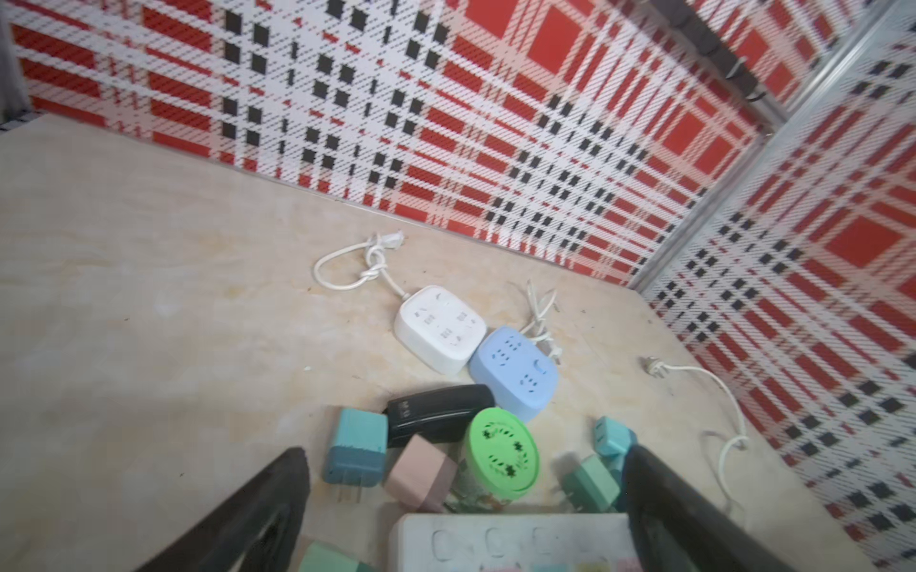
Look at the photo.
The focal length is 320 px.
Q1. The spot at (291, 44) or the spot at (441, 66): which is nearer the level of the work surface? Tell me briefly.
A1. The one that's lower is the spot at (291, 44).

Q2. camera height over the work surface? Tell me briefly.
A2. The camera is 275 mm above the work surface.

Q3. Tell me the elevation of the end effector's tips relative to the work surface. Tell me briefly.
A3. The tool tip's height over the work surface is 188 mm.

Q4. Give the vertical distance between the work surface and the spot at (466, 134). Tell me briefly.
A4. The spot at (466, 134) is 159 mm above the work surface.

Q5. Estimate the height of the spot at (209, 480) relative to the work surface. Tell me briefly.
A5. The spot at (209, 480) is 0 mm above the work surface.

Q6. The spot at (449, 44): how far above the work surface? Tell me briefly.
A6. The spot at (449, 44) is 261 mm above the work surface.

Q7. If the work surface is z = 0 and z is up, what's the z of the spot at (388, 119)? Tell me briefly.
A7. Relative to the work surface, the height of the spot at (388, 119) is 130 mm.

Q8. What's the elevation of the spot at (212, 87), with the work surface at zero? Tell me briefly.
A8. The spot at (212, 87) is 81 mm above the work surface.

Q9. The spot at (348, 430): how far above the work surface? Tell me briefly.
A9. The spot at (348, 430) is 27 mm above the work surface.

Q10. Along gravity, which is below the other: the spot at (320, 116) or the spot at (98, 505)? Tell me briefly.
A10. The one that's lower is the spot at (98, 505).

